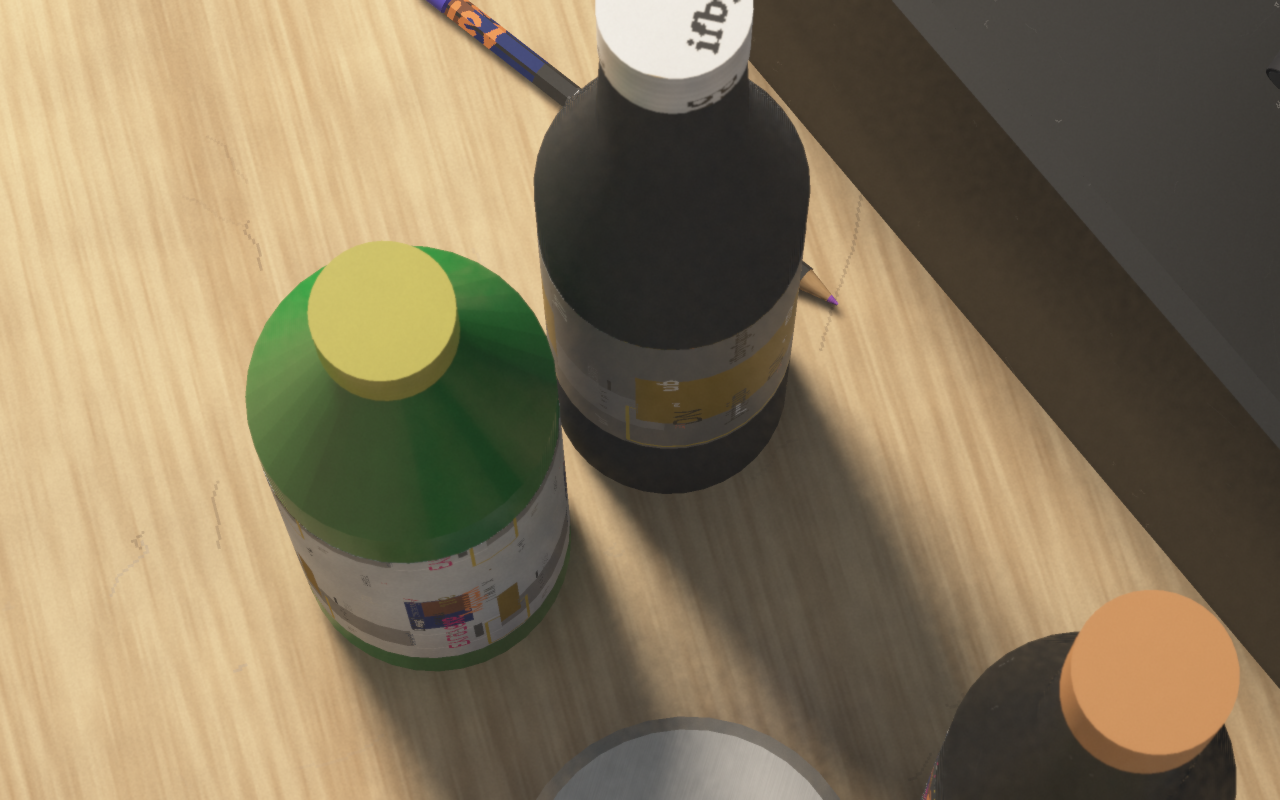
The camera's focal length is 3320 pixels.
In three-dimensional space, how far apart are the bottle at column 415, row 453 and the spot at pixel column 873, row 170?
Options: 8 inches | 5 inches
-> 8 inches
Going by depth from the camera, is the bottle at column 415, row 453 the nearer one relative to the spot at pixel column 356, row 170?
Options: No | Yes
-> Yes
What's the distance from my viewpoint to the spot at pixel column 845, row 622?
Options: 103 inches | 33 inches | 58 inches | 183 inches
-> 33 inches
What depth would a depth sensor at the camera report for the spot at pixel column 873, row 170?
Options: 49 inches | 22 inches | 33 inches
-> 33 inches
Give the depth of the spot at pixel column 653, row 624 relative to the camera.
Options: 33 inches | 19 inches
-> 33 inches
